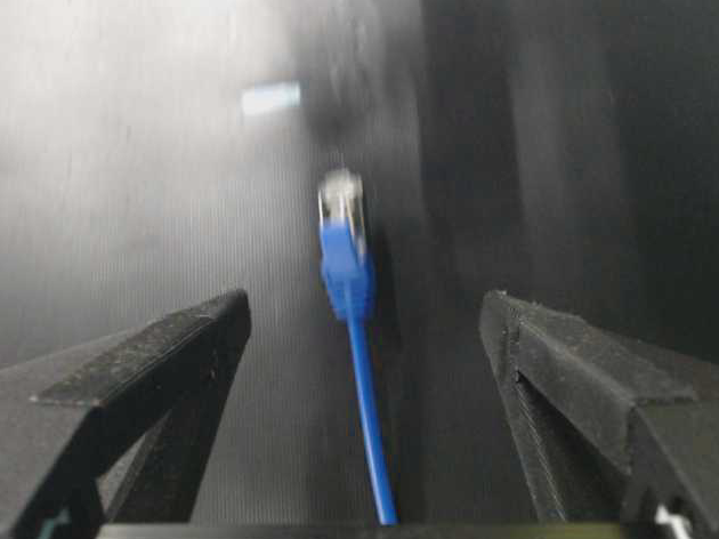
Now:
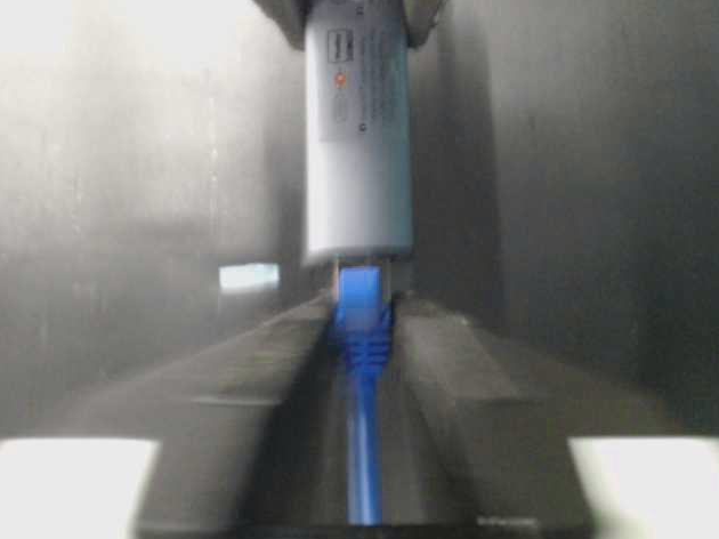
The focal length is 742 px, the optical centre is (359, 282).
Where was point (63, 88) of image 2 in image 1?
out of view
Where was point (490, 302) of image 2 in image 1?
[540, 85]
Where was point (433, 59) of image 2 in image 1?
out of view
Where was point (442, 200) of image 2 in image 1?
out of view
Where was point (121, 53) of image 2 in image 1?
out of view
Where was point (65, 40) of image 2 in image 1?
out of view
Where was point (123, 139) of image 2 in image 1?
out of view
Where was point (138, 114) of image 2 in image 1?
out of view
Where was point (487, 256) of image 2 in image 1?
[534, 39]
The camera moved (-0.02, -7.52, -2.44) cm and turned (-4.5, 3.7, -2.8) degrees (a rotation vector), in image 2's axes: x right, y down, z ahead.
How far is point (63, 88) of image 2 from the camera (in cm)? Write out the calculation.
In image 1: out of view, so can't triangulate
Estimated depth ≈ 24.9 cm
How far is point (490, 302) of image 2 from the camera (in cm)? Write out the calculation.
In image 1: (540, 85)
Lens distortion: small
Corrected for the turn = (540, 85) rotated by (4.5, -3.7, 2.8) degrees = (504, 33)
Parallax in y = 33 - 302 = -269 px
Pixels from centre = 33 - 282 = -249 px
Depth = (focal length * move down - pixels from centre * move ahead) / parallax = (742 * (-7.52) - (-249) * (-2.44)) / (-269) = (-5579.84 - 607.56) / (-269) = -6187.4 / (-269) = 23.0 cm
